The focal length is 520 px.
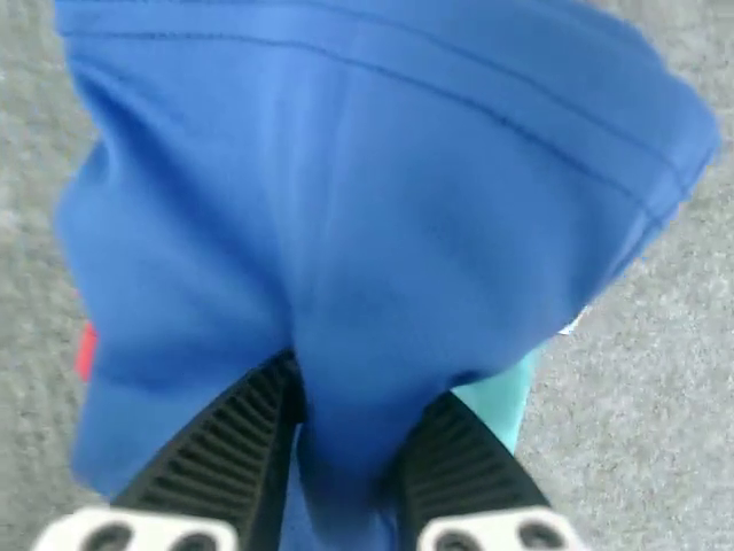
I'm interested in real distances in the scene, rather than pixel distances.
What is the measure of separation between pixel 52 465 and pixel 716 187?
0.348 metres

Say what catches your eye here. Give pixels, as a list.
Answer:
- top shirt (367, 207)

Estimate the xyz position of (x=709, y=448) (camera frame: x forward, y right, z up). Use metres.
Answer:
(0.301, 0.192, -0.100)

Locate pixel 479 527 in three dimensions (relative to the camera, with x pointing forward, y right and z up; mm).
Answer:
(73, 14, -35)

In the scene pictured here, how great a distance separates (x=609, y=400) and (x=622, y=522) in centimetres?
7.8

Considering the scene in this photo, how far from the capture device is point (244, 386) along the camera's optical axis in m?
0.109

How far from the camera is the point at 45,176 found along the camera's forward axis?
0.208m

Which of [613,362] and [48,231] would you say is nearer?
[48,231]

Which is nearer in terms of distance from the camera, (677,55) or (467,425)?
(467,425)

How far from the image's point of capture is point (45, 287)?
0.216 meters

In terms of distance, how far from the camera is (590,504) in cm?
29.1

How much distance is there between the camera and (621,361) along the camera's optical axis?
0.912 ft

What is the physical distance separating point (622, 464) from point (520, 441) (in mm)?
66

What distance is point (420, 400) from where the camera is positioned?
0.377 feet

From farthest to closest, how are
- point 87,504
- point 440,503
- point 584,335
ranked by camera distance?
1. point 584,335
2. point 87,504
3. point 440,503

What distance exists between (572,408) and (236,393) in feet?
0.729

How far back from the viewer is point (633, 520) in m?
0.299

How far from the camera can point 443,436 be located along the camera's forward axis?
0.098 metres
